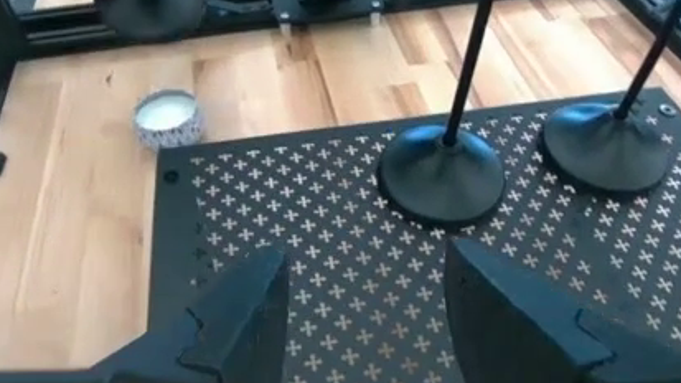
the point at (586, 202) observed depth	11.3 inches.
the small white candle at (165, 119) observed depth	19.1 inches.
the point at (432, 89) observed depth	21.9 inches.
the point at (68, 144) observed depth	19.7 inches.
